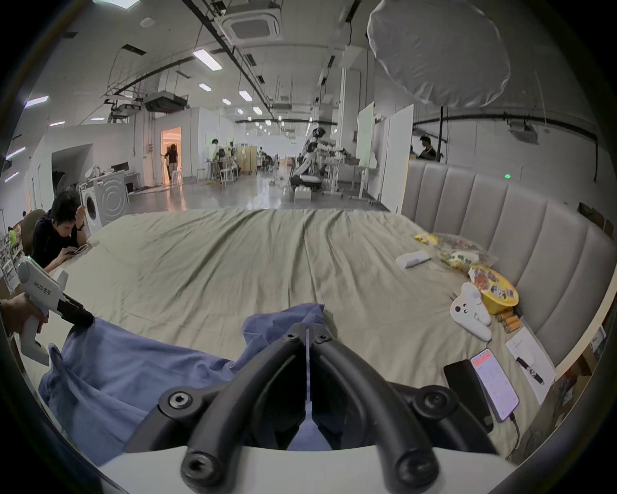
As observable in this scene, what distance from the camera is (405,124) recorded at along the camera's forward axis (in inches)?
80.83

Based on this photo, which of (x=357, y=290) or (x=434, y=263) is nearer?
(x=357, y=290)

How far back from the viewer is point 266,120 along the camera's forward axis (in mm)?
5718

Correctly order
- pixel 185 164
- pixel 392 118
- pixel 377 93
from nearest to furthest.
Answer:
1. pixel 392 118
2. pixel 377 93
3. pixel 185 164

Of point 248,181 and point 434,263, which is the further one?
point 248,181

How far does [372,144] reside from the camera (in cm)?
342.7

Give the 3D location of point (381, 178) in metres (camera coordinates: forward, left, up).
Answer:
(3.199, -1.405, 1.342)

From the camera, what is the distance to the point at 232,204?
121.62 inches

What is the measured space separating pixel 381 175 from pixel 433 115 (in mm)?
5913

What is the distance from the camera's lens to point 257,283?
40.5 centimetres

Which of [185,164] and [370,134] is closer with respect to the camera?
[370,134]

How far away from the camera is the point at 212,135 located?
222.49 inches

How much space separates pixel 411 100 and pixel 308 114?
4.146 metres

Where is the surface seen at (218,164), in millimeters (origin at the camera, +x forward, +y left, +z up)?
(5302, 3074, 2796)

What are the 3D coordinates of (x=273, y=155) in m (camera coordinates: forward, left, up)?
(6.114, 1.281, 3.396)

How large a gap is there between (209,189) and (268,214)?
14.787 ft

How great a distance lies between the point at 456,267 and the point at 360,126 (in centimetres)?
433.8

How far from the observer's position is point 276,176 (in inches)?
231.21

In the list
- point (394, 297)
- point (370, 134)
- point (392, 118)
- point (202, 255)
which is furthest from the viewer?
point (370, 134)

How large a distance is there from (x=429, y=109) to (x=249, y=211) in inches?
342.02

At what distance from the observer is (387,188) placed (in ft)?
9.601

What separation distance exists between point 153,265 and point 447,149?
8.939m

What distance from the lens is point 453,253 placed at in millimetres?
477
